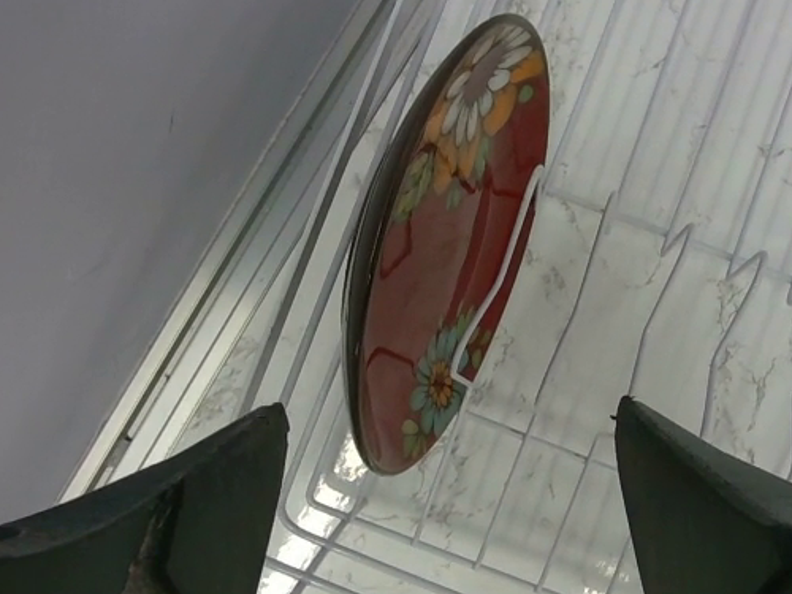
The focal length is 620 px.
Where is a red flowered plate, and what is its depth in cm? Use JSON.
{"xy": [444, 228], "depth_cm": 21.4}
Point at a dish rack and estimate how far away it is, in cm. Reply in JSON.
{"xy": [764, 149], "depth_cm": 30.7}
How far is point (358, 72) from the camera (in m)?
0.312
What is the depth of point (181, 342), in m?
0.318
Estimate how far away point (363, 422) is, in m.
0.174
